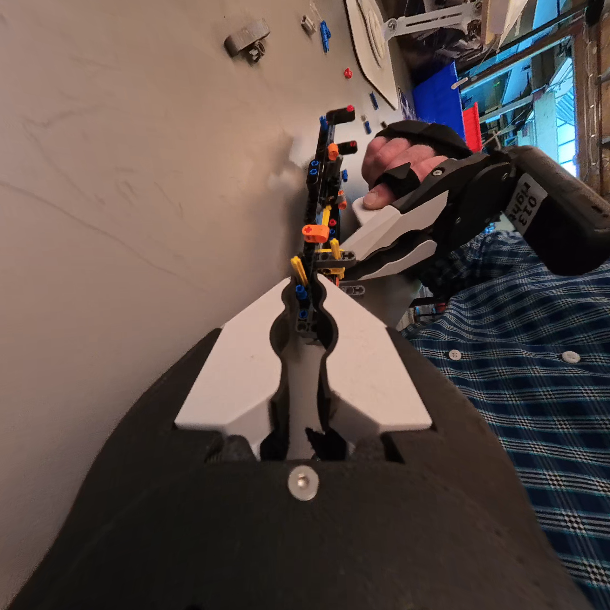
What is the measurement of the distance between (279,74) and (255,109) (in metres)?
0.056

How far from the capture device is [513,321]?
0.266 metres

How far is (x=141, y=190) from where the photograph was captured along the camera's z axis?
0.108m

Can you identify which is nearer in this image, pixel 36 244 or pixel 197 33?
pixel 36 244

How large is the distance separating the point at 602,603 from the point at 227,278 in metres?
0.246

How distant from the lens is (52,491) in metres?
0.078

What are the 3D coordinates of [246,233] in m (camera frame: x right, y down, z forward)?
(-0.035, -0.043, 0.153)

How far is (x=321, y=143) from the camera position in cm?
17.7

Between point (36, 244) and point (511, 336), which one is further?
point (511, 336)

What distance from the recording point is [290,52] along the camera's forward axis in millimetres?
214

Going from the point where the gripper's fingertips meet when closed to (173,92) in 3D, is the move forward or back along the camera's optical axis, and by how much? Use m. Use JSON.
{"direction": "back", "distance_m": 0.027}

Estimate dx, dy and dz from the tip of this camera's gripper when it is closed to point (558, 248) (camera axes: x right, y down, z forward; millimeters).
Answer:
(175, -24, 26)

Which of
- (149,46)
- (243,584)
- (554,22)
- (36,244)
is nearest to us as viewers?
(243,584)

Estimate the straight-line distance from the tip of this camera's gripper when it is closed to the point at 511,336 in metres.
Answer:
0.239

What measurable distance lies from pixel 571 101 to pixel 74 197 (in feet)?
24.386

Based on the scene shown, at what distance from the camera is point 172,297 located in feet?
0.373

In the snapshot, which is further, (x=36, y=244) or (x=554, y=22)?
(x=554, y=22)

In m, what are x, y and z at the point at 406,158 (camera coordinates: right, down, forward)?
(0.086, -0.123, 0.215)

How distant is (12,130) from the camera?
3.11 inches

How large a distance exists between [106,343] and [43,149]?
0.067 m

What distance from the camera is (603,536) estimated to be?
13.5 cm

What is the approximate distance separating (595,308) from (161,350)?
0.332 metres

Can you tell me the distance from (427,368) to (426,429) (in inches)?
0.81

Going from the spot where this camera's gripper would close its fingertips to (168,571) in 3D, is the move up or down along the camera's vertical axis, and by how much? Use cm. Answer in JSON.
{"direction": "down", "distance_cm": 5.6}

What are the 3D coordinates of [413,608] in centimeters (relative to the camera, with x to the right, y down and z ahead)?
(1.5, 4.3, 3.6)

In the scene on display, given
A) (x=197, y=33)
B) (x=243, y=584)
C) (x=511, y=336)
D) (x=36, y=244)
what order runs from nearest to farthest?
(x=243, y=584), (x=36, y=244), (x=197, y=33), (x=511, y=336)

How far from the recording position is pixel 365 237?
0.193 m
